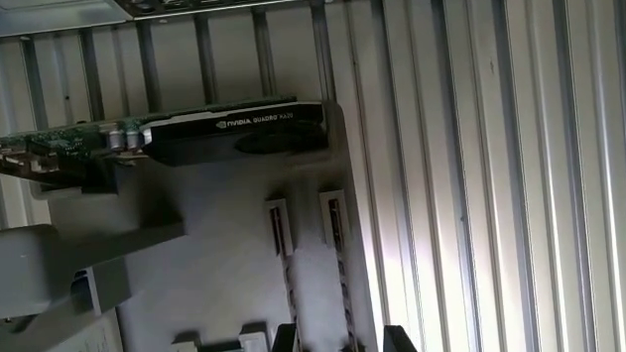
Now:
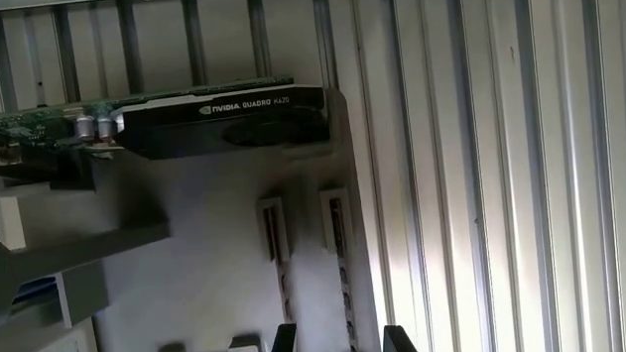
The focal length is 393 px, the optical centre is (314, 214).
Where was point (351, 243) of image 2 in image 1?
[348, 238]
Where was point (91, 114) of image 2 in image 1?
[122, 128]
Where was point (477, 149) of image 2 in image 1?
[462, 153]
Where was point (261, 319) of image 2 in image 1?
[267, 309]
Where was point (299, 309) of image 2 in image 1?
[301, 299]
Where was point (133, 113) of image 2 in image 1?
[159, 127]
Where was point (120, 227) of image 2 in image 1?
[140, 226]
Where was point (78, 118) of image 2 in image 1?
[111, 132]
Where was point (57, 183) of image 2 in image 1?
[87, 188]
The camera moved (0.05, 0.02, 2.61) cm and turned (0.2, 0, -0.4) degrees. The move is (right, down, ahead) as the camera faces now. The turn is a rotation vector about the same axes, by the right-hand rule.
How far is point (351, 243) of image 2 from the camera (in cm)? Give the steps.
In image 1: (348, 238)
Lens distortion: small
With the camera's turn undone = (348, 238) rotated by (-0.2, 0, 0.4) degrees = (348, 240)
Parallax in x = 348 - 351 = -3 px, too small to triangulate
Estimated depth ≈ 23.6 cm
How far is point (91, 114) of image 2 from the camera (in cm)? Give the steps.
In image 1: (122, 128)
Lens distortion: small
With the camera's turn undone = (122, 128) rotated by (-0.2, 0, 0.4) degrees = (123, 128)
Parallax in x = 123 - 91 = 32 px
Pixels from centre = 123 - 314 = -191 px
Depth = (focal length · move right - pixels from centre · move ahead) / parallax = (393 · 0.05 - (-191) · 2.61) / 32 = (19.65 - (-498.51)) / 32 = 518.16 / 32 = 16.2 cm
